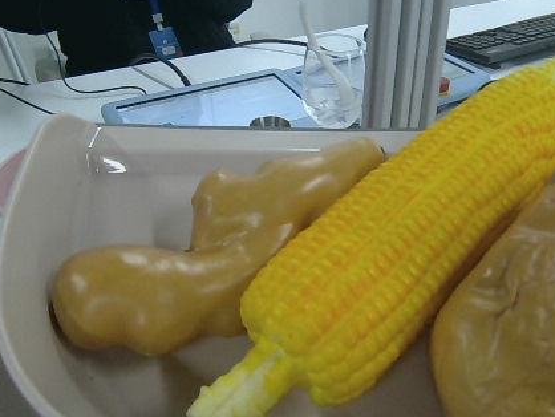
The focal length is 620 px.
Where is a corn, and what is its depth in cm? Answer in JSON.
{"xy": [340, 302], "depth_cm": 18.1}
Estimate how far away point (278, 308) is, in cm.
18.0
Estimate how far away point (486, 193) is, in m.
0.202
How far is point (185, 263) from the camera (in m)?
0.206
